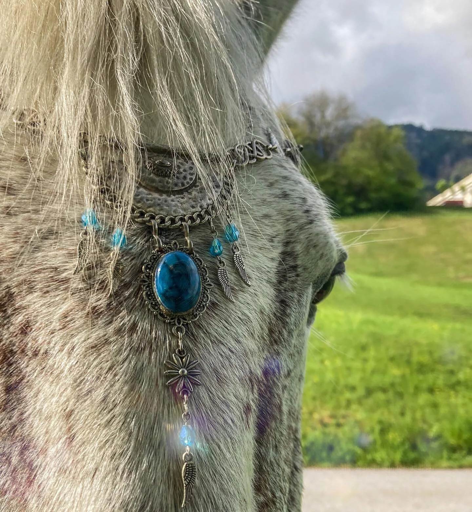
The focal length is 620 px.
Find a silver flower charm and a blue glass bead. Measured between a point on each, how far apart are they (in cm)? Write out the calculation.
Silver flower charm: at (183, 372), depth ≈ 25.6 cm
Blue glass bead: at (177, 282), depth ≈ 26.3 cm
Offset across the image ≈ 3.7 cm
Depth offset = 26.3 − 25.6 = 0.7 cm
Distance = √(offset across the image² + depth offset²) = √(3.7² + 0.7²) = 3.8 cm
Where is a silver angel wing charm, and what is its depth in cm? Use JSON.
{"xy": [188, 480], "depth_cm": 24.7}
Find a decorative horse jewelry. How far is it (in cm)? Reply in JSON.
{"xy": [176, 260], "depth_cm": 27.1}
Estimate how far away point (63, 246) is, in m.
0.27
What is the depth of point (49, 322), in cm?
25.3
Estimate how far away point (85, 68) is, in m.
0.28
